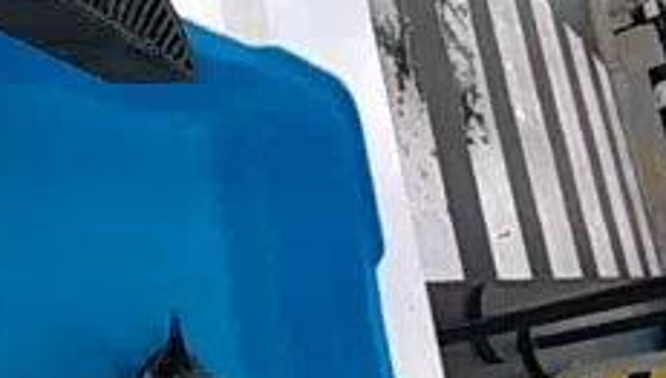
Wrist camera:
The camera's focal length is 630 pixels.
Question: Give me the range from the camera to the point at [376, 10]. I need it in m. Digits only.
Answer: 2.423

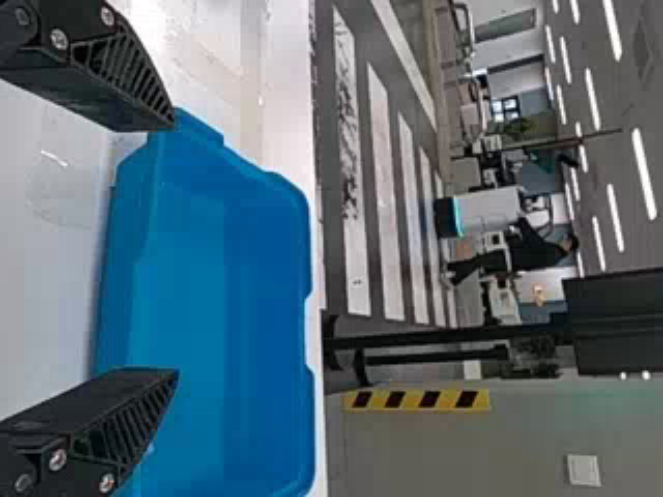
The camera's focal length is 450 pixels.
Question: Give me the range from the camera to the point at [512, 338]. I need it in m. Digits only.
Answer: 1.553

